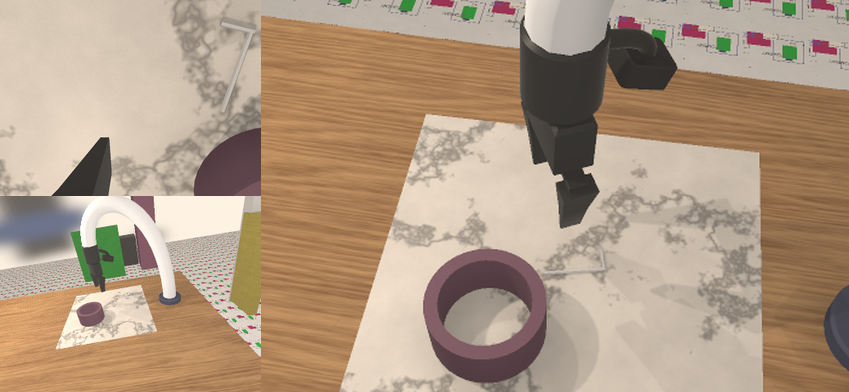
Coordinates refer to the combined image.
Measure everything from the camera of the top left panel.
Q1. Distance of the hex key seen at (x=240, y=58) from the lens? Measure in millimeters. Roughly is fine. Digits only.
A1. 176

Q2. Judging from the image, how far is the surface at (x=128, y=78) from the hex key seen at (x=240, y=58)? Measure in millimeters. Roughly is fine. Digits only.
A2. 69

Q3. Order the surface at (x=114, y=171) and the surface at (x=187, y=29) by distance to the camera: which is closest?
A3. surface at (x=187, y=29)

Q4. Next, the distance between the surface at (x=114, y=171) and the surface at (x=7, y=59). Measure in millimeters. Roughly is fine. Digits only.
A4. 101

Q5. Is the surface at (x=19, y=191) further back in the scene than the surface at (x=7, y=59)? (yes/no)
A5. Yes

